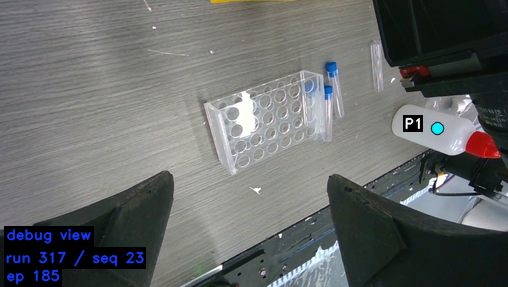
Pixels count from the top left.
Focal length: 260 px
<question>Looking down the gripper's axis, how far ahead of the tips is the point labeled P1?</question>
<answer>Ignoring sideways offset, the point labeled P1 is ahead of the fingertips along the gripper's axis by 19.0 cm.</answer>
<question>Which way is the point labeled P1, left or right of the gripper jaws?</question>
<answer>To line up with the point labeled P1, the gripper must shift right.</answer>
